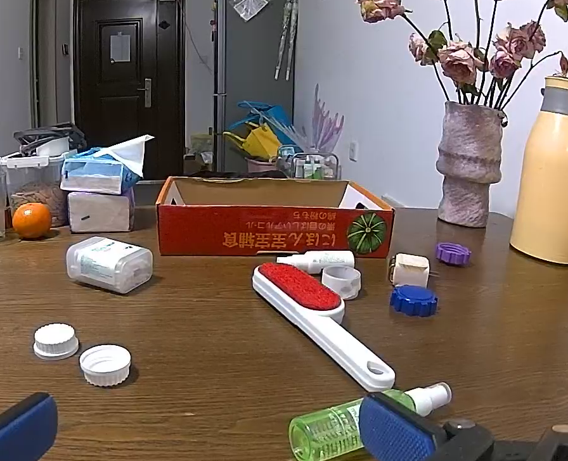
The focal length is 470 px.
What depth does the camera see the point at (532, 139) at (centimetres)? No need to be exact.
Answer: Somewhere near 73 centimetres.
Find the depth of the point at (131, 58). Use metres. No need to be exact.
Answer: 4.55 metres from the camera.
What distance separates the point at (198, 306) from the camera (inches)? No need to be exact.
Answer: The depth is 19 inches.
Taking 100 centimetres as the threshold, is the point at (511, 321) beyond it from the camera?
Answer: No
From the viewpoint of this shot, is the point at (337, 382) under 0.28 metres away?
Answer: No
